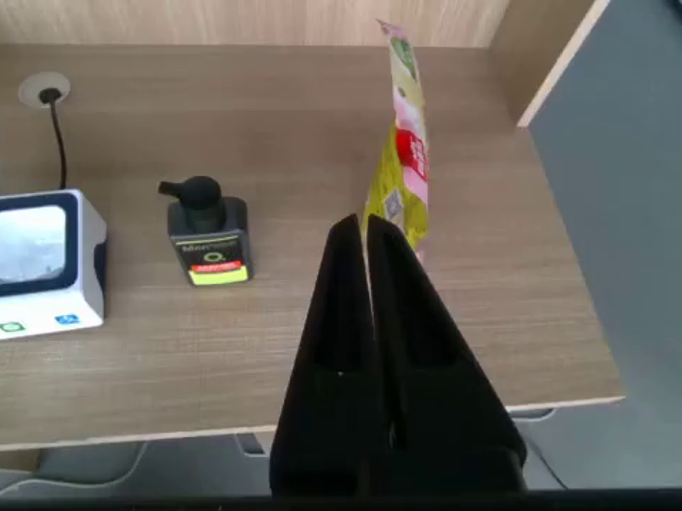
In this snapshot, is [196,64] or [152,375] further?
[196,64]

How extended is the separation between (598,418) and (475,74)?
3.344ft

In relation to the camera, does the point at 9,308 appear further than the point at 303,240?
No

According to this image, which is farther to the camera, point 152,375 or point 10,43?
point 10,43

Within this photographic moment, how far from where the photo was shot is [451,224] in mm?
531

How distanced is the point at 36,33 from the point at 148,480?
888 mm

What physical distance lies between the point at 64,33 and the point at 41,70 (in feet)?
0.175

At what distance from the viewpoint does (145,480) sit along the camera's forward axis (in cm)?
99.0

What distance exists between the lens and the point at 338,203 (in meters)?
0.521

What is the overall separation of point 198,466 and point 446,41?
0.977 metres

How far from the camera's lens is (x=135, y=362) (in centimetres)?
41.1

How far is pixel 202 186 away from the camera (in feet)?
1.177

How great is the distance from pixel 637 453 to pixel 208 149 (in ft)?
4.258

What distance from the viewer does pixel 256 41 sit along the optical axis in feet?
1.975

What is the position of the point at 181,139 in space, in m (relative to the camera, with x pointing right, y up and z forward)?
(-0.186, 0.134, 0.526)

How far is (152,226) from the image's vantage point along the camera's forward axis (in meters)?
0.473

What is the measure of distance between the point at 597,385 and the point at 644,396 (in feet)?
3.285

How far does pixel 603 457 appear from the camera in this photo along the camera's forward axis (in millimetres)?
1196

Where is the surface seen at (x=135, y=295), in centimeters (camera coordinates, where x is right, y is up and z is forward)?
(-19.9, -3.9, 43.8)

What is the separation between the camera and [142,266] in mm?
452

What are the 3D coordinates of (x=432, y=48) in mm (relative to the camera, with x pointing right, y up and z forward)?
(127, 290, 652)
